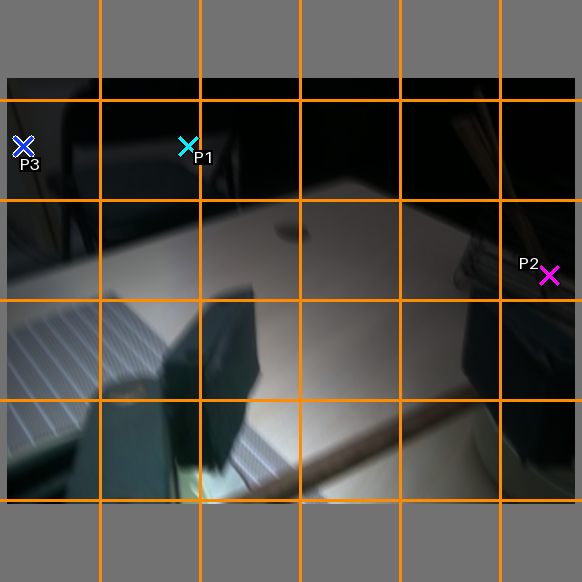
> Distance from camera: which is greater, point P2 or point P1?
point P1
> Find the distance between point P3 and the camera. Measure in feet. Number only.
4.2
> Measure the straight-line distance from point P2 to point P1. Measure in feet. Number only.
5.1
